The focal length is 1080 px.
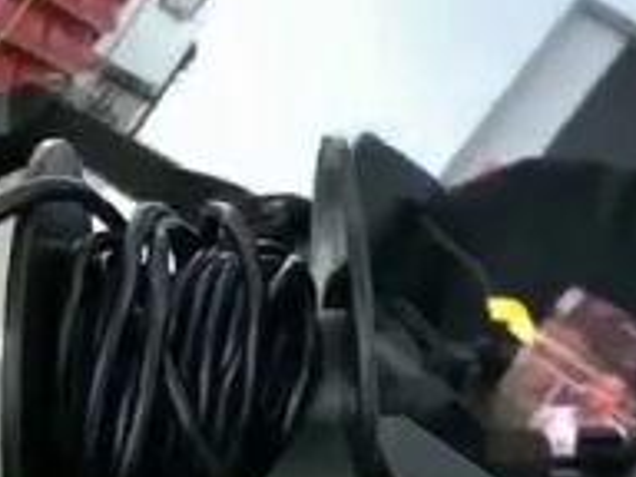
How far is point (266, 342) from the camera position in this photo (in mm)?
111

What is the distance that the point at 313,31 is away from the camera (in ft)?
11.852

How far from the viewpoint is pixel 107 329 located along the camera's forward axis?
0.372 feet

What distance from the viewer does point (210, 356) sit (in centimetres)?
11.0

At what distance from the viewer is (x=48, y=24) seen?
14.841ft

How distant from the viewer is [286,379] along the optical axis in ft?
0.363

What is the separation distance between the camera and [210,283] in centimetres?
11.3

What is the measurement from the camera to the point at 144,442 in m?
0.107

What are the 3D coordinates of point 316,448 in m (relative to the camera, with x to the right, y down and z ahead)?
(0.000, 0.019, 0.094)

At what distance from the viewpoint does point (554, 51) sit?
3.417m
